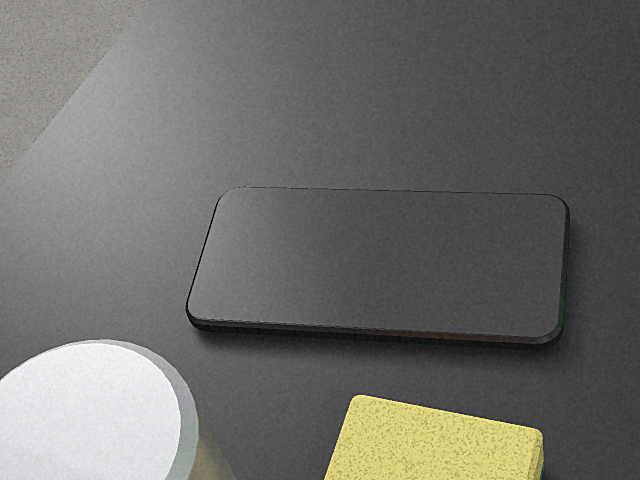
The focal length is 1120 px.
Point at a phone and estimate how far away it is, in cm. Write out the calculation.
Location: (385, 267)
Opposite edges: (201, 252), (566, 274)
Size in the image = √((566 − 201)² + (274 − 252)²) = 366 px
Physical size ≈ 15.4 cm
Distance from the camera = focal length × physical size ÷ size in the image = 1120 × 15.4 ÷ 366 = 47.1 cm
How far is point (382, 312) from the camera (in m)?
0.447
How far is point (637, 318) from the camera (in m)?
0.434
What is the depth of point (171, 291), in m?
0.484
